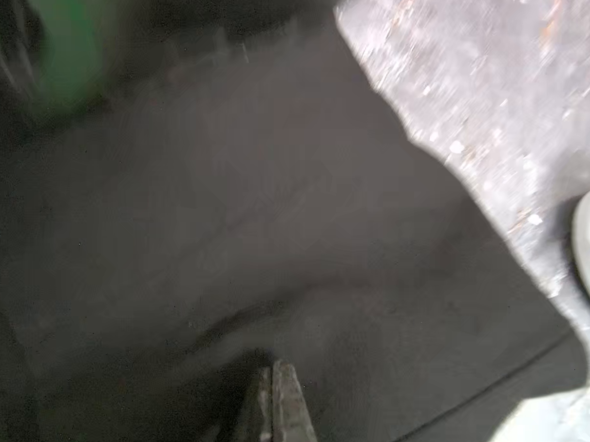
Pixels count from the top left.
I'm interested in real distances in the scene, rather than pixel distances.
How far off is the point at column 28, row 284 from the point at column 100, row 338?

3.1 cm

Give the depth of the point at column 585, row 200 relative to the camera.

19.3 cm

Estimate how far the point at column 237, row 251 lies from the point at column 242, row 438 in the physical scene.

6.6 cm

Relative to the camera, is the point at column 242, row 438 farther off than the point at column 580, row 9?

nope

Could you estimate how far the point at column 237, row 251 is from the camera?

12.9 cm

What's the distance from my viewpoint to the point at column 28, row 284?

10.9 cm

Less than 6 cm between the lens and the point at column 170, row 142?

nope

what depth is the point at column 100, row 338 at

10.9 cm

